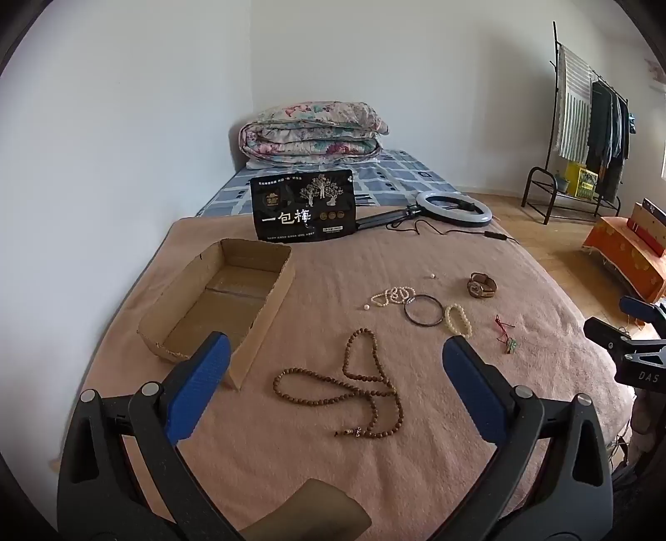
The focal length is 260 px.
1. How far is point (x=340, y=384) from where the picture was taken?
11.8 in
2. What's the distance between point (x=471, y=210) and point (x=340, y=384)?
28.2 in
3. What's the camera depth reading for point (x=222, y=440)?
9.1 in
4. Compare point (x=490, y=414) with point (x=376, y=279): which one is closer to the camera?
point (x=490, y=414)
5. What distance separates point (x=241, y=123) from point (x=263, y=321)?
52.4 in
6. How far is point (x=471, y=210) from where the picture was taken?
29.7 in
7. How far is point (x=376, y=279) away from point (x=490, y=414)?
16.2 in
